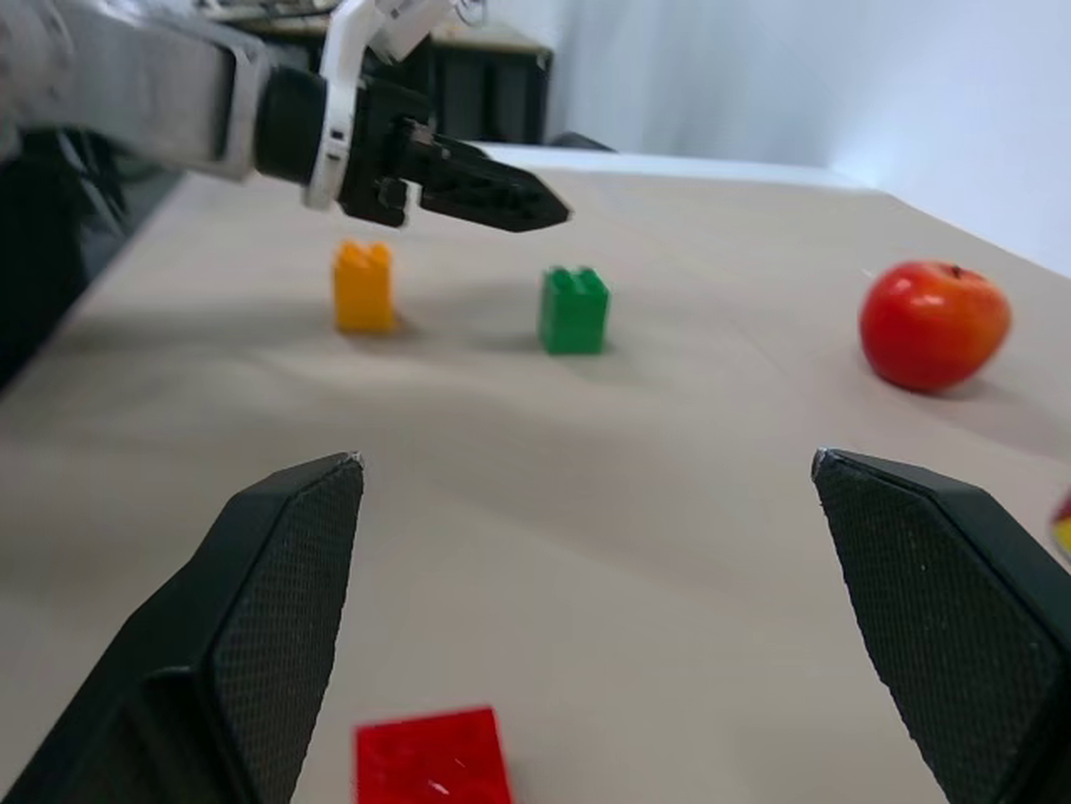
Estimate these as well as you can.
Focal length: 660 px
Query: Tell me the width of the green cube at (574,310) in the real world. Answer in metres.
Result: 0.036
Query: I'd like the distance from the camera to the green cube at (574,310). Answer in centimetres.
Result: 35.3
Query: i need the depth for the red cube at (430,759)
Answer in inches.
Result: 5.6
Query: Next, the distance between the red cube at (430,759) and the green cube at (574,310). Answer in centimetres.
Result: 25.0
